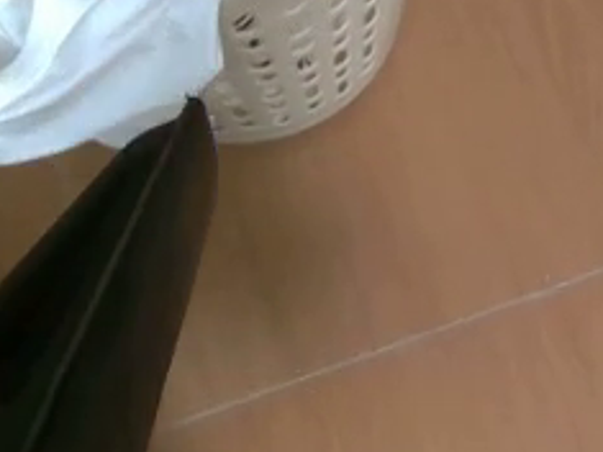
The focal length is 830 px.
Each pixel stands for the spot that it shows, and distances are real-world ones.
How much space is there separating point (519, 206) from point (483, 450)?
0.230 meters

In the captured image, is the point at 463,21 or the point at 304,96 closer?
the point at 304,96

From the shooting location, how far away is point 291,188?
832 millimetres

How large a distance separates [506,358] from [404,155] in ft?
0.723

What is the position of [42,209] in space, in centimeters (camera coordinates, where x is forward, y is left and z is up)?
(85.8, 23.9, 1.7)

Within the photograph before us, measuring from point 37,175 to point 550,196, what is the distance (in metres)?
0.499

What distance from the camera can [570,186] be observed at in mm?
791

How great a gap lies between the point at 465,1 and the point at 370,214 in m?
0.254

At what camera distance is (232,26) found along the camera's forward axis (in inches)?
21.99

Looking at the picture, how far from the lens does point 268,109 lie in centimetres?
73.3

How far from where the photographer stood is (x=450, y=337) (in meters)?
0.769

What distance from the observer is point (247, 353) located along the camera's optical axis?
0.793m

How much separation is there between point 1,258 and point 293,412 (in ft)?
1.035

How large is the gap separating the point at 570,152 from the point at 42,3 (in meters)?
0.501

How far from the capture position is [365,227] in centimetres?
81.0

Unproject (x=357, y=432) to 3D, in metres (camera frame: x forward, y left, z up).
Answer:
(0.757, -0.054, -0.183)

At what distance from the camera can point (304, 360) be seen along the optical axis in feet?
2.569

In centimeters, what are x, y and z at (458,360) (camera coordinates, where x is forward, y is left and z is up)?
(76.1, -14.5, -12.3)

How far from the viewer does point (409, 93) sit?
0.841 metres
